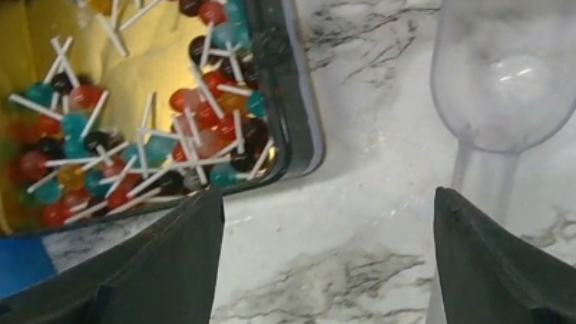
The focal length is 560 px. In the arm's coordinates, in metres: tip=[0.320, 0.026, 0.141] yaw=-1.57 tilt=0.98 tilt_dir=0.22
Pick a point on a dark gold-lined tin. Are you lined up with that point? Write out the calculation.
Dark gold-lined tin: at (5, 30)
Spot straight below the gripper: (419, 187)
Offset right in the picture ≈ -0.231 m
Offset up in the picture ≈ 0.091 m
Picture right, in the arm's axes = (cos(yaw), sin(yaw)) = (cos(-1.57), sin(-1.57)) = (0.001, -1.000)
Picture up, in the arm's axes = (-sin(yaw), cos(yaw)) = (1.000, 0.001)
Move = offset right × picture right + offset up × picture up = -0.231 × (0.001, -1.000) + 0.091 × (1.000, 0.001) = (0.091, 0.231) m
Target = tip + move = (0.320, 0.026) + (0.091, 0.231) = (0.411, 0.257) m
Distance to move = √(0.091² + 0.231²) = 0.248 m
Lined up (within 0.02 m)? 0.248 ≥ 0.02, so no
